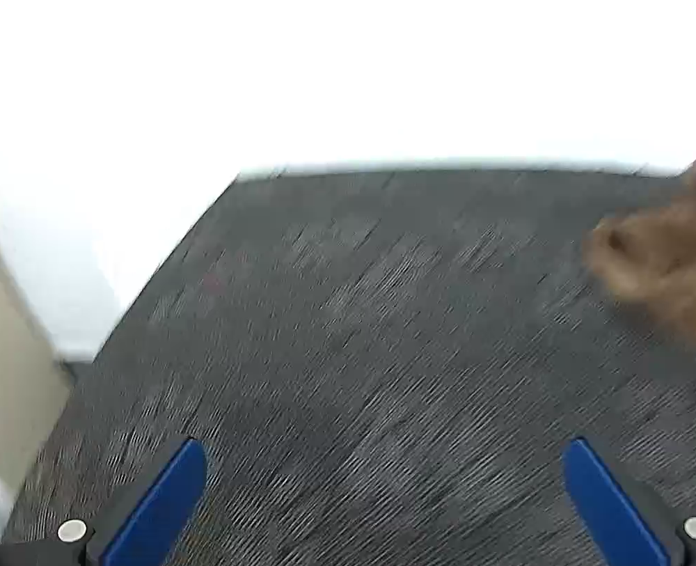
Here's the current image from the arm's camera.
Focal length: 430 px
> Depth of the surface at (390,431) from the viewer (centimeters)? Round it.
~23 cm.
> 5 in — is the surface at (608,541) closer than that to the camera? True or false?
True.
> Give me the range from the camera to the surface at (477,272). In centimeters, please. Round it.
~35 cm.
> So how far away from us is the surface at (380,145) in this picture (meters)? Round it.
~0.59 m.
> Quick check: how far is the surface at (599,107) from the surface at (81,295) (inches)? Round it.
~41 in.
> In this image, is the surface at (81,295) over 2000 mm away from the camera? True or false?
False.
